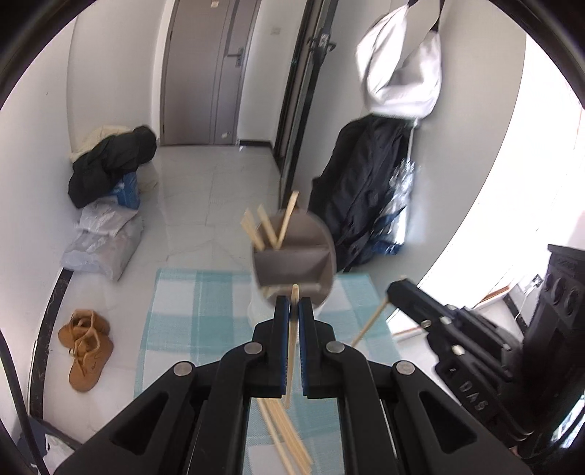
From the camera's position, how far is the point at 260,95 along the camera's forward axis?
1.88 metres

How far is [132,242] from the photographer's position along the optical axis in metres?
0.88

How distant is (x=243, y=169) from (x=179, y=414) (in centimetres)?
191.8

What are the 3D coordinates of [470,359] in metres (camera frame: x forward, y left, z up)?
(0.075, -0.088, -0.054)

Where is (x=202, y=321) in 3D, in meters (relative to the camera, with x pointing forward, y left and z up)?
(0.341, 0.149, -0.120)

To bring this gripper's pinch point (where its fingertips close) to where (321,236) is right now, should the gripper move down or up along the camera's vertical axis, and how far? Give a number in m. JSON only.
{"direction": "up", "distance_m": 0.053}

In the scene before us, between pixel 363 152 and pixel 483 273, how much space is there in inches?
25.40

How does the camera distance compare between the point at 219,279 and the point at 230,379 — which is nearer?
the point at 230,379

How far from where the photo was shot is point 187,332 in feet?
1.05

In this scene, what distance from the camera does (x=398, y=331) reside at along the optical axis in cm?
72.8

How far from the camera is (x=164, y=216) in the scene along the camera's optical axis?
1.16 meters

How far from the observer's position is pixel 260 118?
2064 mm

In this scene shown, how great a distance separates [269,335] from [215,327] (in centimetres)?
29.5

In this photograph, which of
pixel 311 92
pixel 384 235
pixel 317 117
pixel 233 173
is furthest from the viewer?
pixel 233 173

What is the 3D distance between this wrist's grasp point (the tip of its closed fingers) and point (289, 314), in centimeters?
2.6

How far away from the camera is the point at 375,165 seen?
1.440 feet

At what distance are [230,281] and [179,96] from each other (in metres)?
2.28

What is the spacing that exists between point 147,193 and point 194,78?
1332mm

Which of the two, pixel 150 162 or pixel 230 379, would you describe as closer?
pixel 230 379

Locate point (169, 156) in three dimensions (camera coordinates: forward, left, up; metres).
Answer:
(1.799, 1.176, 0.892)

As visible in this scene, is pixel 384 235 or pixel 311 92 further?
pixel 311 92

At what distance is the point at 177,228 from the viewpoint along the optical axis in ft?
3.61

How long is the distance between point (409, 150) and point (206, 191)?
1.31m

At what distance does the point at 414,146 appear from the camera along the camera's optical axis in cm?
44.7

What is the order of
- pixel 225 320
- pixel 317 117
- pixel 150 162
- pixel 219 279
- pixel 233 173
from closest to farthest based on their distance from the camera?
pixel 225 320 → pixel 219 279 → pixel 317 117 → pixel 150 162 → pixel 233 173

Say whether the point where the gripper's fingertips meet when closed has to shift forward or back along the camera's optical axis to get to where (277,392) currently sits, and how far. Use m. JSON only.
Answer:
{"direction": "back", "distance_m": 0.068}

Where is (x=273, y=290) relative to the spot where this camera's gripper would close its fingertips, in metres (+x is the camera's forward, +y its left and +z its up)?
(0.162, 0.024, -0.019)
